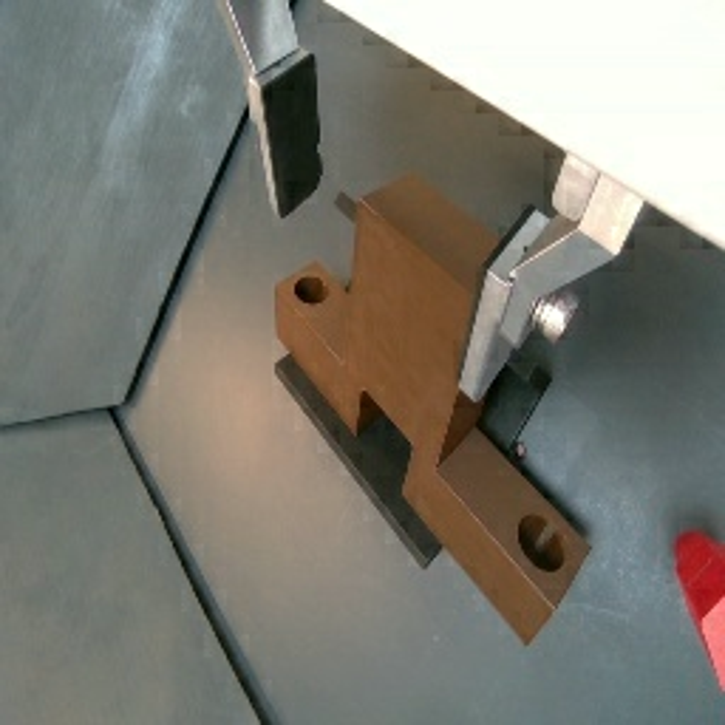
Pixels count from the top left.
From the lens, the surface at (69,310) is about 357 mm away.
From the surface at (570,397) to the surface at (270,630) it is 215 mm.
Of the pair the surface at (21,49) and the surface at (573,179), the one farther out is the surface at (21,49).
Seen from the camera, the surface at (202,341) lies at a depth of 348 mm.
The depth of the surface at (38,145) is 327 mm.
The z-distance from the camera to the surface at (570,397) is 212 mm.
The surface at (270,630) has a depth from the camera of 291 mm.
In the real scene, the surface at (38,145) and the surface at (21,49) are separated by 48 mm, point to point.
